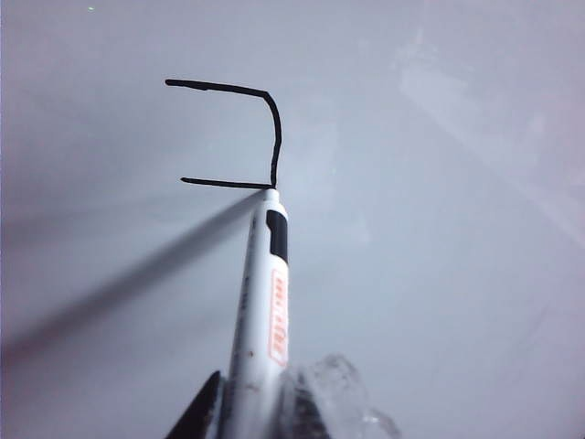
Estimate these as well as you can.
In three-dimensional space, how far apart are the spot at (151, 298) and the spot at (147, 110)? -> About 9.9 cm.
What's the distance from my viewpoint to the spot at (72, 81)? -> About 17.0 cm.
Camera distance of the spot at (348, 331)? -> About 24.2 cm.
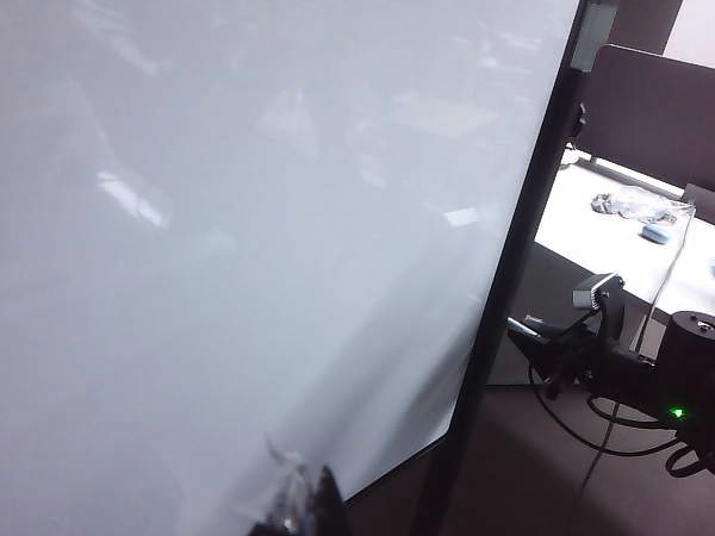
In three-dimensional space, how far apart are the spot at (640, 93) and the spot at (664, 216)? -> About 54.3 cm.
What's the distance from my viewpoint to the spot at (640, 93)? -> About 179.5 cm.
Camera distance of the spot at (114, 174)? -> About 28.1 cm.
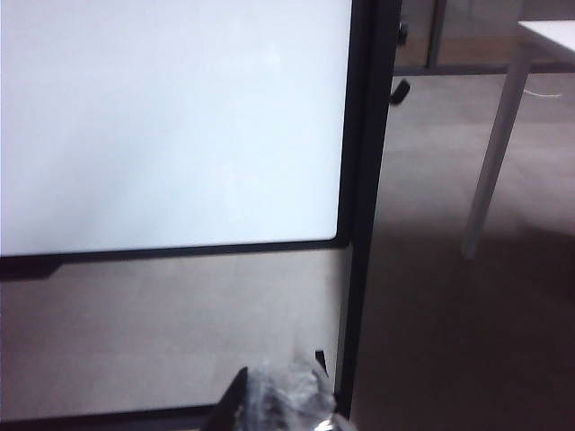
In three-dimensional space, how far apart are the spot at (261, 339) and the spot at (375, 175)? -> About 90.6 cm.
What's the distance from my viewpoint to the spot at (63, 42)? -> About 33.8 cm.
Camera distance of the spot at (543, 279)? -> About 136.2 cm.
